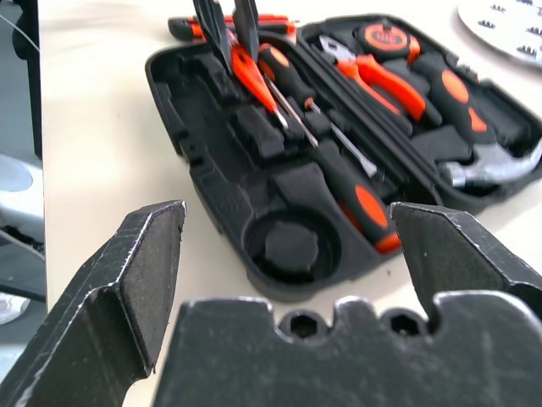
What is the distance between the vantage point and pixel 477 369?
41 mm

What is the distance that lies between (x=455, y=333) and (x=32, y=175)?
1.609 ft

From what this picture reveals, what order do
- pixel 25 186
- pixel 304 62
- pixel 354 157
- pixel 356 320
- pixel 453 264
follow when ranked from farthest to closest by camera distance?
pixel 25 186, pixel 304 62, pixel 354 157, pixel 453 264, pixel 356 320

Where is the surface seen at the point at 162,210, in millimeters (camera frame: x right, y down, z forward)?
(-27, 3, 85)

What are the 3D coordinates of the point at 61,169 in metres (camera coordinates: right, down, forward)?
(-0.146, -0.021, 0.233)

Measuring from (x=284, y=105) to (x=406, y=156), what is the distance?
0.331 feet

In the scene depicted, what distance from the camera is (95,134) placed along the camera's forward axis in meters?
0.256

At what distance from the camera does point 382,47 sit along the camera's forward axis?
32.7cm

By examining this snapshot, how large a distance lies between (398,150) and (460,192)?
50mm

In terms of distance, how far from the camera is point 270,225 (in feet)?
0.668

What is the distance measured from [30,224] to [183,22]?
302 mm

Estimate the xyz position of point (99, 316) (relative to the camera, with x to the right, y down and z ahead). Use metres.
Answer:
(-0.030, 0.021, 0.058)

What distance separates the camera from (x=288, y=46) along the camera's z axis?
31.2 centimetres

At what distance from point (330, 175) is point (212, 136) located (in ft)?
0.307

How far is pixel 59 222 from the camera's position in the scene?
209 mm

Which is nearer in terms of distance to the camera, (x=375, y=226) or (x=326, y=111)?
(x=375, y=226)

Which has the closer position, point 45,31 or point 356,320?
point 356,320

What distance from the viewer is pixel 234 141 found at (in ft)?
0.835

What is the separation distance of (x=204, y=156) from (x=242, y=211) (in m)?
0.048

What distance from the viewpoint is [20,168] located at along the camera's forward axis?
1.348ft

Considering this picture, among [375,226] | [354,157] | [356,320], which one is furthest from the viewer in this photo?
[354,157]

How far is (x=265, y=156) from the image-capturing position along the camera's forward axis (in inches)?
9.31

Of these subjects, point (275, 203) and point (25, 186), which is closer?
point (275, 203)
